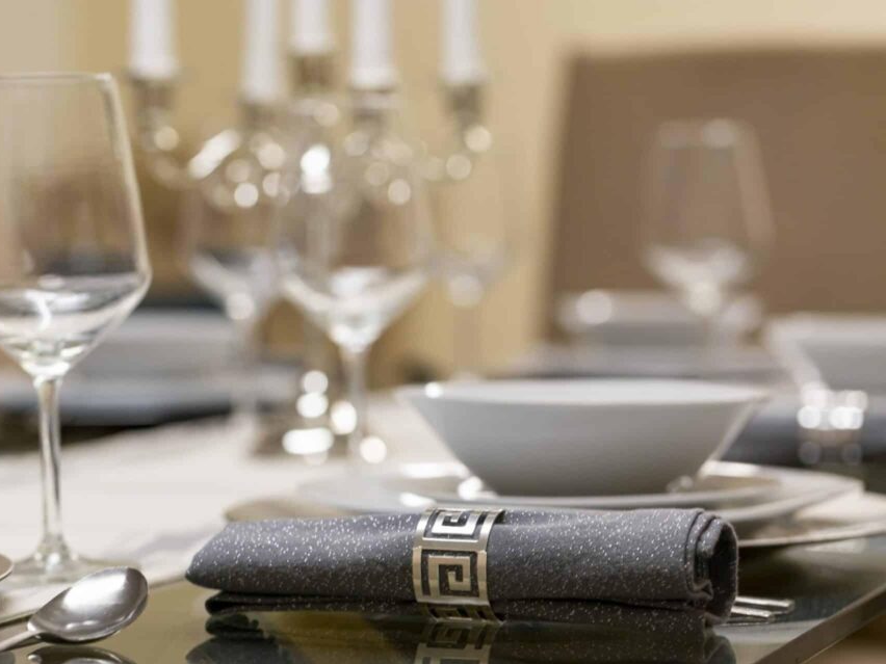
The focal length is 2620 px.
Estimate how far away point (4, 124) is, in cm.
116.2
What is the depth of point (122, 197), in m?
1.17
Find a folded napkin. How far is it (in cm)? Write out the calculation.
Position in the image: (516, 565)
Opposite edges: (191, 565), (737, 561)
Apparent size = sqrt((737 - 191)^2 + (565 - 561)^2) = 546 px
True size ≈ 21.8 cm
Distance = focal length * true size / apparent size = 2620 * 21.8 / 546 = 104.6 cm
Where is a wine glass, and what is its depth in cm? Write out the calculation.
Position in the image: (45, 244)
Opposite edges: (41, 78), (53, 580)
Apparent size = sqrt((53 - 41)^2 + (580 - 78)^2) = 502 px
True size ≈ 22.5 cm
Distance = focal length * true size / apparent size = 2620 * 22.5 / 502 = 117.4 cm
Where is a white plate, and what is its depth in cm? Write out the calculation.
Position in the image: (466, 493)
Opposite edges: (300, 488), (861, 488)
Apparent size = 861 - 300 = 561 px
True size ≈ 26.5 cm
Distance = focal length * true size / apparent size = 2620 * 26.5 / 561 = 123.8 cm
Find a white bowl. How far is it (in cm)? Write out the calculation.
Position in the image: (583, 430)
Opposite edges: (401, 398), (744, 424)
Apparent size = sqrt((744 - 401)^2 + (424 - 398)^2) = 344 px
True size ≈ 15.9 cm
Distance = focal length * true size / apparent size = 2620 * 15.9 / 344 = 121.1 cm
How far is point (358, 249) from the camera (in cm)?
151.4
